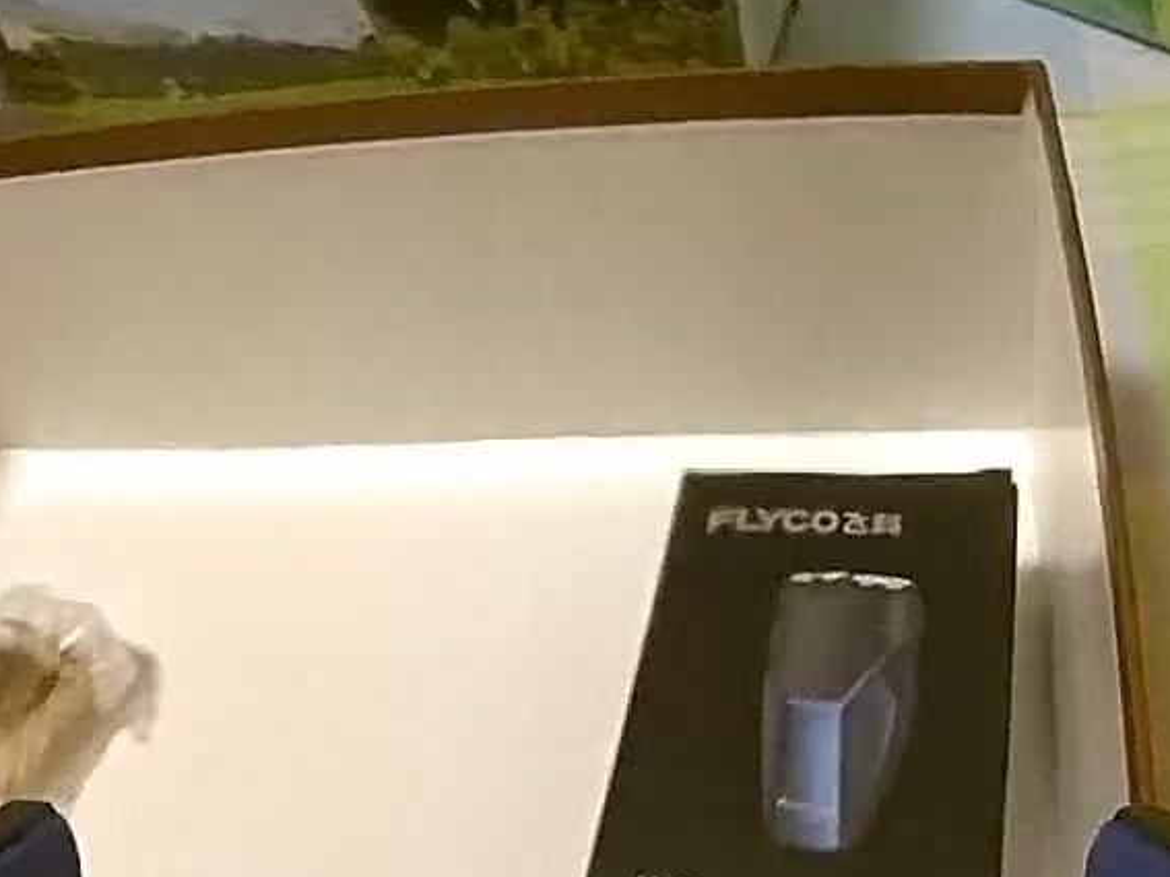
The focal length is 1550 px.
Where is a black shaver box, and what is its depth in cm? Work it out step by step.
Position in the image: (799, 822)
Edges: (620, 741), (1006, 777)
Size in the image = √((1006 − 620)² + (777 − 741)²) = 388 px
Actual size ≈ 7.8 cm
Depth = focal length × actual size ÷ size in the image = 1550 × 7.8 ÷ 388 = 31.2 cm
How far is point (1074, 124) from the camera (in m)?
0.507
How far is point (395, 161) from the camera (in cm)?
37.5
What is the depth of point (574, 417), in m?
0.429
